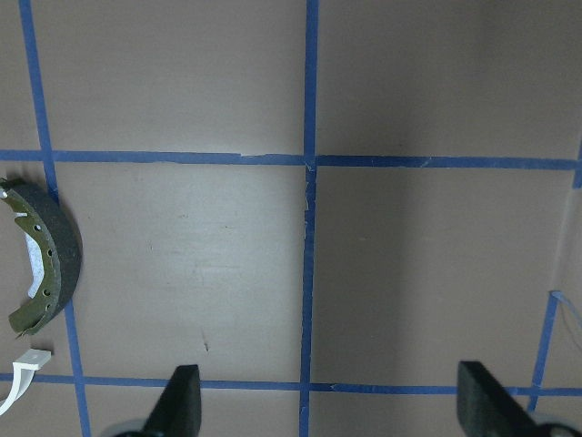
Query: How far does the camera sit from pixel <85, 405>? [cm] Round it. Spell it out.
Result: forty-six centimetres
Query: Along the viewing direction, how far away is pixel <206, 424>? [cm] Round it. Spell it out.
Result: forty-six centimetres
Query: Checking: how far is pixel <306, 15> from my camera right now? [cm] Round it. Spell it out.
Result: thirty-five centimetres
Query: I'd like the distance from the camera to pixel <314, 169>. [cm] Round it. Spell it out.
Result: thirty-eight centimetres
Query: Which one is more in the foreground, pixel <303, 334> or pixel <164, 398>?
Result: pixel <164, 398>
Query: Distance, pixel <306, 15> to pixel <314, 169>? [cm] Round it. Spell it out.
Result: thirteen centimetres
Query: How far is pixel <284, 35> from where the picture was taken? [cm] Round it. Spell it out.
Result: thirty-five centimetres
